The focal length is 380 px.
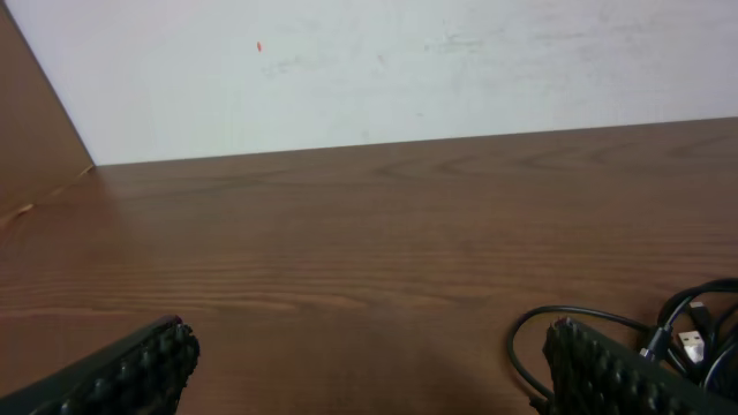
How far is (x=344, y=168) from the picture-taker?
548mm

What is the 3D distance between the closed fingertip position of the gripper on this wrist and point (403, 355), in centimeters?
20.1

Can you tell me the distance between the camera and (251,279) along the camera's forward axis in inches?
14.49

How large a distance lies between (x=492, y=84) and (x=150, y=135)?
559 millimetres

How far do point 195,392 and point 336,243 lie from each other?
0.19 m

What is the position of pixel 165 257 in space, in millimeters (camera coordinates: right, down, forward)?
(-228, 55, 412)

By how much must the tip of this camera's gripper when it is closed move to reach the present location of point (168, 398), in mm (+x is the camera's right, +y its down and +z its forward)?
(-48, 13, -5)

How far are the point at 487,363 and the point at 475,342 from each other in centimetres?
1.8

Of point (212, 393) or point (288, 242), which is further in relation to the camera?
point (288, 242)

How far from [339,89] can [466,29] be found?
200mm

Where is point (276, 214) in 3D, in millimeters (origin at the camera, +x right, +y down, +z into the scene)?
(-117, 9, 462)

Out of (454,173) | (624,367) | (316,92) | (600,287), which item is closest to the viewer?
(624,367)

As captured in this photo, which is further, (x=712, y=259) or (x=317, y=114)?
(x=317, y=114)

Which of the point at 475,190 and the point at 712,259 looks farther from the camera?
the point at 475,190

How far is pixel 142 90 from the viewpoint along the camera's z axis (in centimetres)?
58.3

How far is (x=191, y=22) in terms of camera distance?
528 mm

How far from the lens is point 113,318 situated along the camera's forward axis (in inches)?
13.42

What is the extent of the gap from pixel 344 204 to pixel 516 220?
20.1 cm

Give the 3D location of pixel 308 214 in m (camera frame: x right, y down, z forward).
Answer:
(-0.076, 0.009, 0.455)

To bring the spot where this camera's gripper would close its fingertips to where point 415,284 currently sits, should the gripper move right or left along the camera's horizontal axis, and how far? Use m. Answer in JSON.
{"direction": "right", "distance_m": 0.041}

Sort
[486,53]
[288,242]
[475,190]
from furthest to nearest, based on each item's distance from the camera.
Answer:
[486,53] > [475,190] > [288,242]

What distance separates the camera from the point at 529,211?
41.5cm

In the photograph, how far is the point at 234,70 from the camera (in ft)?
1.84

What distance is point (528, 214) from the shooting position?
16.09 inches

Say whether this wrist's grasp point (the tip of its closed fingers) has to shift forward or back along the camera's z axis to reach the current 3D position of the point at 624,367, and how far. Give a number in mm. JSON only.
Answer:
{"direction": "back", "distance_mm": 24}

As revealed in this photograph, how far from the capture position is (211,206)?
19.51 inches

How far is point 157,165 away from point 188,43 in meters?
0.21
